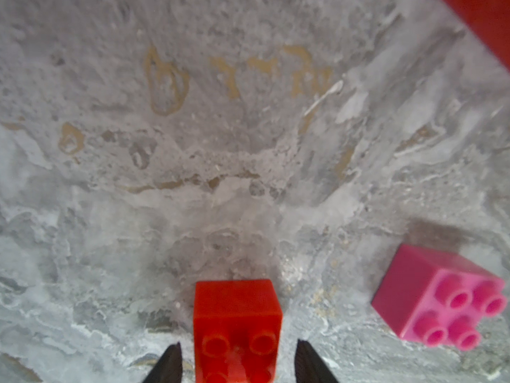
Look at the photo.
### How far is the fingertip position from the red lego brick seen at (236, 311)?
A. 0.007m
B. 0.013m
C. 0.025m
C

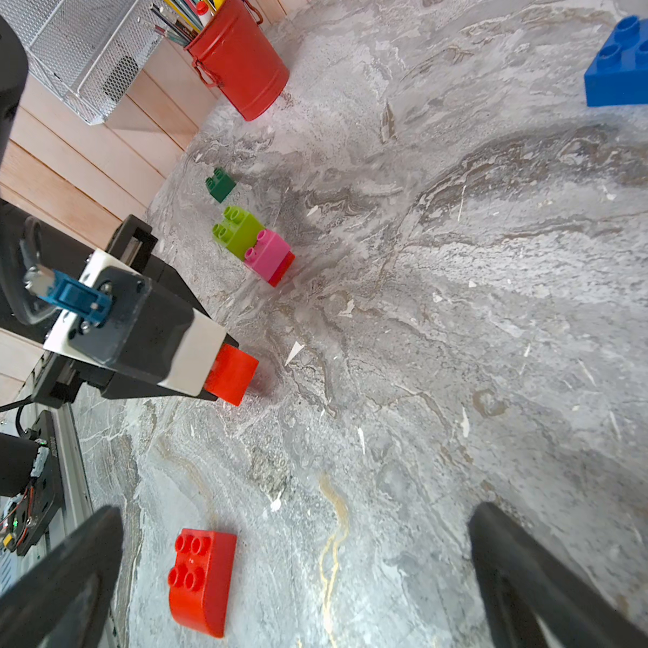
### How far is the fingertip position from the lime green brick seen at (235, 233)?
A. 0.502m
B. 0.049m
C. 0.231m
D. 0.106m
C

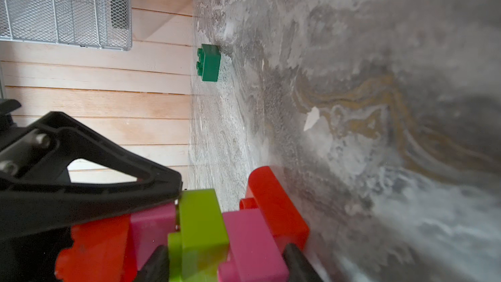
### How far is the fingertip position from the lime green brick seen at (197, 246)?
0.017m

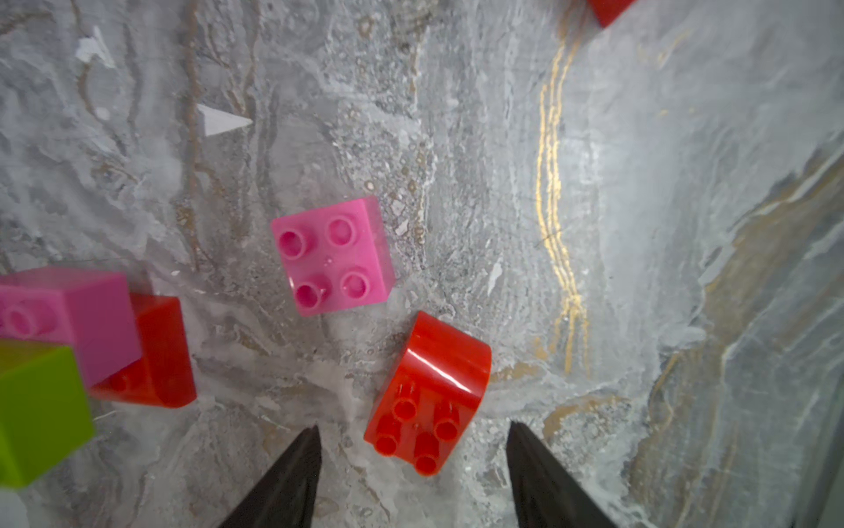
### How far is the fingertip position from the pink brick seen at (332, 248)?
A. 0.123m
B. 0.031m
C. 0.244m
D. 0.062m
D

